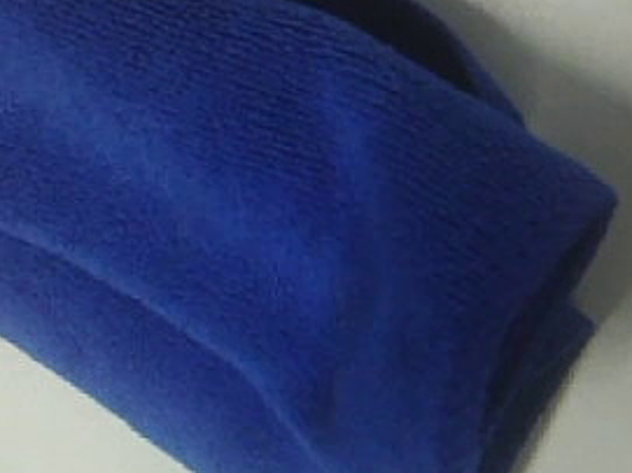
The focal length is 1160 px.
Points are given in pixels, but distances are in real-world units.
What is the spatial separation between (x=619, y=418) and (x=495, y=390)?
38 mm

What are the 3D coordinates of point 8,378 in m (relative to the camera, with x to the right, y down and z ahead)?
(-0.062, 0.029, 0.238)

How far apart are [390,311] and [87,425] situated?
9.4 cm

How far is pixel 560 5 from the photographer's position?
0.579 feet

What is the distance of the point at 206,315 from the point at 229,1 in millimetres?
48

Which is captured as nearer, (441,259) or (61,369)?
(441,259)

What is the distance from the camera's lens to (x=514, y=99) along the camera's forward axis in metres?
0.18

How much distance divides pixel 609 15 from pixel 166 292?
80 millimetres

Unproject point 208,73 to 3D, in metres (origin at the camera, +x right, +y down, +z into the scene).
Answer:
(-0.016, -0.024, 0.170)

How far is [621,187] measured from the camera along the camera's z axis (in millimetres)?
180

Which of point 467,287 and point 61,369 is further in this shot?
point 61,369

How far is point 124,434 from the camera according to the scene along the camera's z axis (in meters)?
0.23

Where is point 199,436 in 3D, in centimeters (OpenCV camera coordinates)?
(-2.1, 3.5, 20.7)

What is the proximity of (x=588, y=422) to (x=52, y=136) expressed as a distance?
3.86 inches

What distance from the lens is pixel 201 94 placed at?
0.17 meters

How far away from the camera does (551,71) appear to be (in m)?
0.18

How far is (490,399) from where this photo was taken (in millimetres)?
162

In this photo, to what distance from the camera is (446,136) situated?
0.16 meters

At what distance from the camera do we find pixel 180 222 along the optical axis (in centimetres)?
17.7

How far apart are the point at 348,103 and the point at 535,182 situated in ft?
0.09
